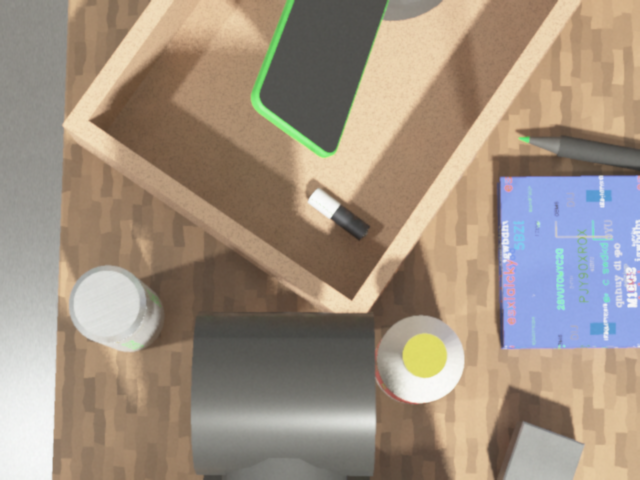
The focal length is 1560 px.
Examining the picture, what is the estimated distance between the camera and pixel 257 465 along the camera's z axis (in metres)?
0.925

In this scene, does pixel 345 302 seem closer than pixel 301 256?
Yes

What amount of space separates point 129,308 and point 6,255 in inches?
41.40

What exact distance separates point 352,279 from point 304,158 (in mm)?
101

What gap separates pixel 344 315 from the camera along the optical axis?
94.8 centimetres

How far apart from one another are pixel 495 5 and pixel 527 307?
0.789 feet

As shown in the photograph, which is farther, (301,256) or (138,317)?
(301,256)

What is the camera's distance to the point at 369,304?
1.121 m

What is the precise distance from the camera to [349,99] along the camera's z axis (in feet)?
3.670

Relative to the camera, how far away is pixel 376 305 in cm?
119.6

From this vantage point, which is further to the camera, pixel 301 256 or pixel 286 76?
pixel 301 256

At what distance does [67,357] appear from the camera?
1192 mm

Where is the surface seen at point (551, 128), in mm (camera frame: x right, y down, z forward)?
(180, -87, 1213)

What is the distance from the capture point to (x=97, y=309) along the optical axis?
1.062m

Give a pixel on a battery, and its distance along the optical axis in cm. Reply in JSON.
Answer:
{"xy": [339, 214], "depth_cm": 118.7}

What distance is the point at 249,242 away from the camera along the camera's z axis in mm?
1127

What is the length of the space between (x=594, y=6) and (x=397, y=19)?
6.13 inches

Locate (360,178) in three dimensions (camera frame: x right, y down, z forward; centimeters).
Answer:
(3.1, -4.8, 120.5)
